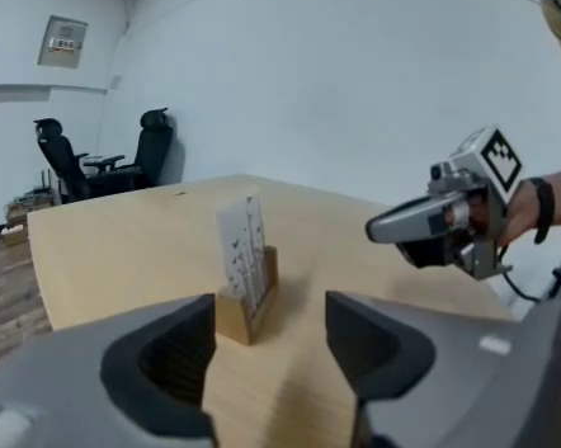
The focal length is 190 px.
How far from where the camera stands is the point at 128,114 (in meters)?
1.359

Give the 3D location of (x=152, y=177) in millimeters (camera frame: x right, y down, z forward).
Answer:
(-894, -315, 1148)

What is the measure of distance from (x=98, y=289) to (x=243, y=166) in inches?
39.22

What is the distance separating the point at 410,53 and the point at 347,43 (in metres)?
0.307

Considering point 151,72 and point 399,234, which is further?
point 151,72

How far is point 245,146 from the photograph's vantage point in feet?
3.411

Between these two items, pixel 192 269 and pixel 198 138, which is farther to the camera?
pixel 198 138

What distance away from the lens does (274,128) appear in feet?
3.104

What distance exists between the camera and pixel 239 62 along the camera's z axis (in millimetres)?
888

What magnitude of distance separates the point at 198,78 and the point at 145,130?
610 mm

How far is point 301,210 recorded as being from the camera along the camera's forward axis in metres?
0.613

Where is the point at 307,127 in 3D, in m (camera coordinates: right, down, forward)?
(0.143, -0.478, 0.883)

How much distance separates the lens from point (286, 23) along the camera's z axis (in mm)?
722

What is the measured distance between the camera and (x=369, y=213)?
673 mm

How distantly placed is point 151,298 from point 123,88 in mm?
2384

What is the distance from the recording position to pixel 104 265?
226 mm

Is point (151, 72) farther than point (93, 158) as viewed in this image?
No

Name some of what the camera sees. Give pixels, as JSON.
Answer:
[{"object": "stand", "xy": [232, 316]}]
